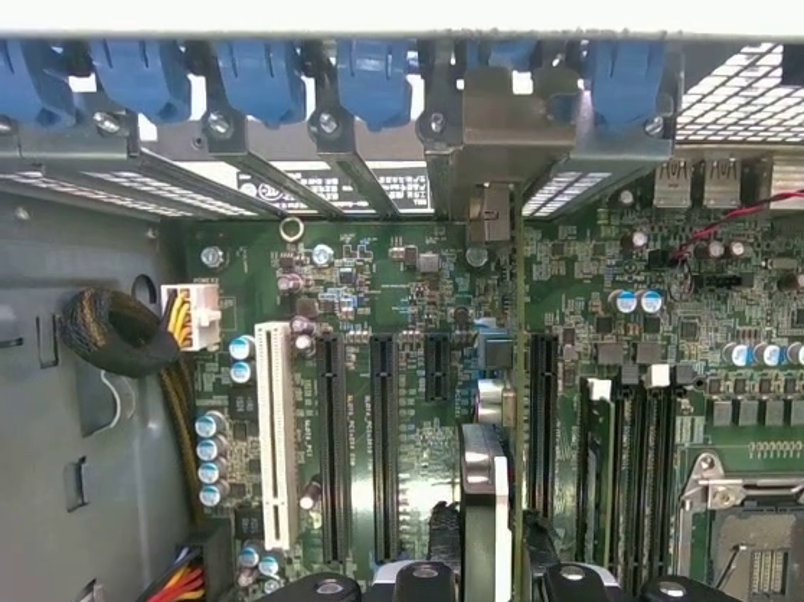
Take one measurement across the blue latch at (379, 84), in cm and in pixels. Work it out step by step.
Actual span ~ 1.2 cm
Edges: (337, 84), (409, 84)
Span in the image = 409 - 337 = 72 px
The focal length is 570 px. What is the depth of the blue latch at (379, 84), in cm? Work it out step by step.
Distance from the camera = focal length * actual span / span in the image = 570 * 1.2 / 72 = 9.5 cm
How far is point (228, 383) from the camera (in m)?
0.219
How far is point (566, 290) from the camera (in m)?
0.219
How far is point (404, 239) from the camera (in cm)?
21.5
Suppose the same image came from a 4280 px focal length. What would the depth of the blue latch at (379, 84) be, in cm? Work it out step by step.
Distance from the camera = focal length * actual span / span in the image = 4280 * 1.2 / 72 = 71.3 cm
